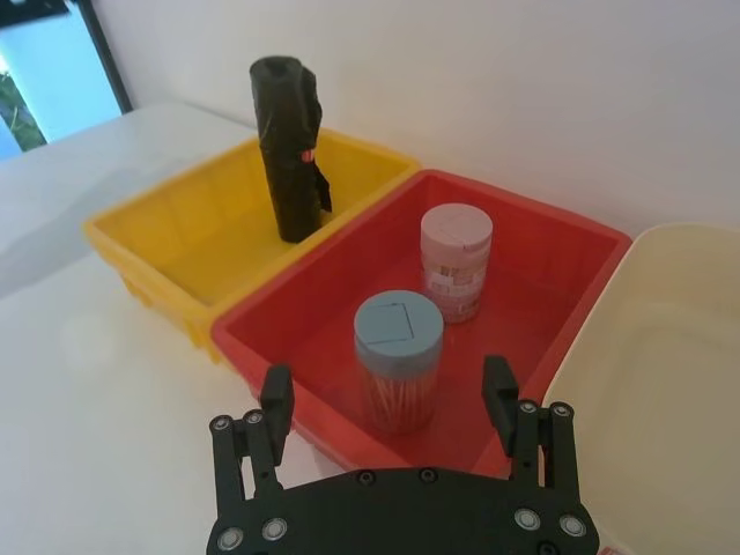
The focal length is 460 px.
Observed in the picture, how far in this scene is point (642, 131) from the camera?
0.344 metres

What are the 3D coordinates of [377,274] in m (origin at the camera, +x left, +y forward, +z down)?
(-0.004, 0.382, -0.002)

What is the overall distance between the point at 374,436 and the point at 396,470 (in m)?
0.178

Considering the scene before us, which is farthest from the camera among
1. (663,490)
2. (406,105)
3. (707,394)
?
(406,105)

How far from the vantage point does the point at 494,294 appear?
14.57 inches

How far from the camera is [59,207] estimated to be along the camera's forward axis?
498 mm

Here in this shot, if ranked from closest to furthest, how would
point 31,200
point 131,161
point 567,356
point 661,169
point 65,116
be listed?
point 567,356 → point 661,169 → point 31,200 → point 131,161 → point 65,116

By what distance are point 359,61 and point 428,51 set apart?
86mm

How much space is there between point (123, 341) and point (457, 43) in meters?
0.374

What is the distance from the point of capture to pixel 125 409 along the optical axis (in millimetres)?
312

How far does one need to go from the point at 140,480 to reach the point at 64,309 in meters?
0.186

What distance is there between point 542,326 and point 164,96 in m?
0.704

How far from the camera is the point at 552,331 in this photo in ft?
1.118

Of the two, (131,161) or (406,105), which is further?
(131,161)

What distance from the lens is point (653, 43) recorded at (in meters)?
0.309

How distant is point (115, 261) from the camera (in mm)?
324

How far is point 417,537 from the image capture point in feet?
0.321

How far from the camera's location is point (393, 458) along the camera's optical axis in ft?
0.677

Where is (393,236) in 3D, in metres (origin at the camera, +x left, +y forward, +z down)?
(-0.018, 0.380, -0.034)

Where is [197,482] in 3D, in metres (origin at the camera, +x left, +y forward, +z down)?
(0.106, 0.274, 0.125)

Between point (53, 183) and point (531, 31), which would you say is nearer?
point (531, 31)

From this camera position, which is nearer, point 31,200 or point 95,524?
point 95,524

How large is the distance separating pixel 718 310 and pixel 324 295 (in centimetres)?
29.0
